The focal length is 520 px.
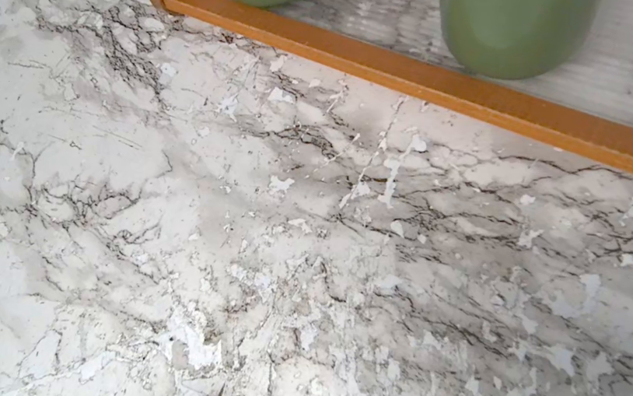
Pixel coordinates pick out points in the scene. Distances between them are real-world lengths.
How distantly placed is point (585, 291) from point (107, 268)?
255mm

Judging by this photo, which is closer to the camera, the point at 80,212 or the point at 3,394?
the point at 3,394

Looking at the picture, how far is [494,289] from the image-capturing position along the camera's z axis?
25.8 cm

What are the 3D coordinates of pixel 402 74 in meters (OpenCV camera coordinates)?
(0.046, -0.063, 0.289)

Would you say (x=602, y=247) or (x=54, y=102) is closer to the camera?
(x=602, y=247)

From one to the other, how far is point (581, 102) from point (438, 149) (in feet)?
0.243

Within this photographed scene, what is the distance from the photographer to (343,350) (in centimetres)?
26.0

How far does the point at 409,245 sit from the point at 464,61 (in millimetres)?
94

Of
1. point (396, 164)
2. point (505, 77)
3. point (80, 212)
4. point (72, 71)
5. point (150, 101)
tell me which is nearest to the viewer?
point (505, 77)

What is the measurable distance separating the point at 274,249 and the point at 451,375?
4.22 inches

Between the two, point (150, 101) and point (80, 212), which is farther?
point (150, 101)

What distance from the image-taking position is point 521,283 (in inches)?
10.10

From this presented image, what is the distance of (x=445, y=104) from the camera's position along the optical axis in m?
0.280

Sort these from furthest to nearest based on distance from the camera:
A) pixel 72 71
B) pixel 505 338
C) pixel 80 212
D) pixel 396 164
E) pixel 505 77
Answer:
pixel 72 71 → pixel 80 212 → pixel 396 164 → pixel 505 77 → pixel 505 338

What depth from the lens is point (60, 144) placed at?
35.4 cm

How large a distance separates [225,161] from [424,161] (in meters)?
0.118

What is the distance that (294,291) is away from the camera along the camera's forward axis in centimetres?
27.8

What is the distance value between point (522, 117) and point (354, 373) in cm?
14.2

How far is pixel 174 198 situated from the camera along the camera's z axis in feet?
1.038

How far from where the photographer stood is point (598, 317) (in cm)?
24.4

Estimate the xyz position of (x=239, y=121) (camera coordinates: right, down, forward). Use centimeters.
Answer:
(-4.9, -4.5, 32.8)

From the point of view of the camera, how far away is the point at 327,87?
32.5cm

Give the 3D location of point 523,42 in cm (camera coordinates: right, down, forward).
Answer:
(9.5, -6.7, 25.0)
